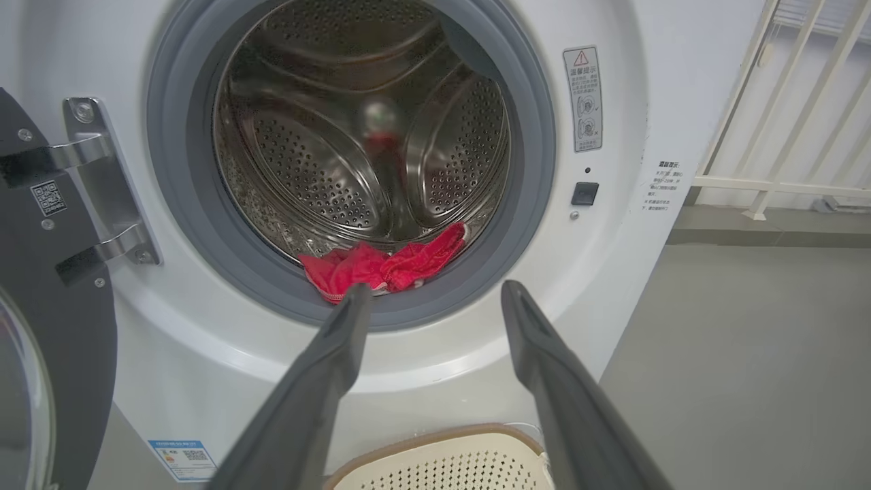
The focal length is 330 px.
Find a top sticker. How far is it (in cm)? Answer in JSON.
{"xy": [582, 58], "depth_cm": 25.3}
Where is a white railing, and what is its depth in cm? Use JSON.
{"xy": [787, 150], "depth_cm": 132.6}
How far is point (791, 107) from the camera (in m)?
1.27
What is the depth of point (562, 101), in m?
0.27
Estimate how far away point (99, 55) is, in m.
0.21
